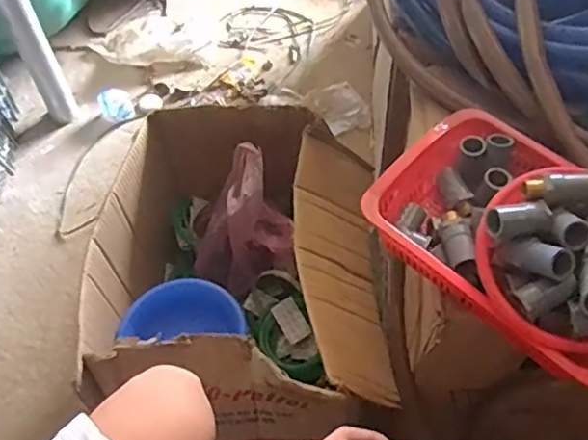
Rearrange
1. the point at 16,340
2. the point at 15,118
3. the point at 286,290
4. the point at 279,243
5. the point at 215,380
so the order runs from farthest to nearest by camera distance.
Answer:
the point at 15,118, the point at 16,340, the point at 286,290, the point at 279,243, the point at 215,380

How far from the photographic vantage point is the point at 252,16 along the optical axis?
169.9 cm

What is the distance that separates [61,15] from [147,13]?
0.262m

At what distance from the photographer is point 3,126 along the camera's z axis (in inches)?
54.11

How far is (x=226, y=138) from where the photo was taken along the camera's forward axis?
3.153 ft

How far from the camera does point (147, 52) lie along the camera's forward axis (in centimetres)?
157.1

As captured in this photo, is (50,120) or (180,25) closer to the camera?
(50,120)

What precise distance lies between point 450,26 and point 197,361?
530 millimetres

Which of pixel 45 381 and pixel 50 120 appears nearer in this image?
pixel 45 381

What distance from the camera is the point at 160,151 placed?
0.949 meters

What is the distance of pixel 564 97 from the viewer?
69.2 centimetres

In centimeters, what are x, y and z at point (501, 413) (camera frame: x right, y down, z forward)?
(31.6, 29.4, 90.1)

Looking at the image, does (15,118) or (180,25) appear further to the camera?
(180,25)

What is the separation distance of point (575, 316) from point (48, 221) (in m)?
1.110

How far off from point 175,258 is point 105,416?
0.601 m

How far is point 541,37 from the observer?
692mm

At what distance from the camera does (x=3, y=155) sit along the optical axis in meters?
1.355

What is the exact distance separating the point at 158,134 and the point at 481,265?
56.5 centimetres

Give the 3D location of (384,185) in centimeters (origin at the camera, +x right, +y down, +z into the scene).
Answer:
(9.1, -3.5, 60.5)

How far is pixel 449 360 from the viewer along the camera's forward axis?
688 millimetres

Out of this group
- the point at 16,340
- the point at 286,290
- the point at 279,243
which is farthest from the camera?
the point at 16,340

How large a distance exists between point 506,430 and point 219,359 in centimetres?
46.7

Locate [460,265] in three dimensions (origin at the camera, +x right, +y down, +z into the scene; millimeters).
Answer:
(159, 43, 571)
